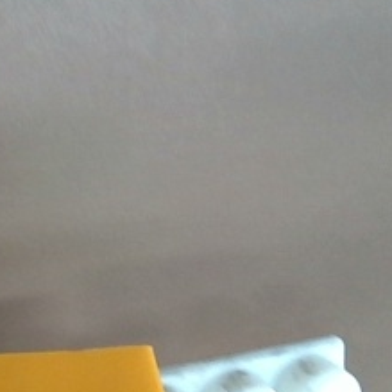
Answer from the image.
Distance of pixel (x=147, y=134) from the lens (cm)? Approximately 25.1 centimeters.
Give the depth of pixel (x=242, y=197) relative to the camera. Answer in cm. Approximately 26.9 centimeters.
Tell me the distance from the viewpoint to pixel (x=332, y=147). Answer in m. Approximately 0.279 meters.
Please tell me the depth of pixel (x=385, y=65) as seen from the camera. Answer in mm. Approximately 280 millimeters.
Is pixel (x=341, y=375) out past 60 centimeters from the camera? No.
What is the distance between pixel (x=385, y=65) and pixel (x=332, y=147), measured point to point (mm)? Approximately 37 millimeters.
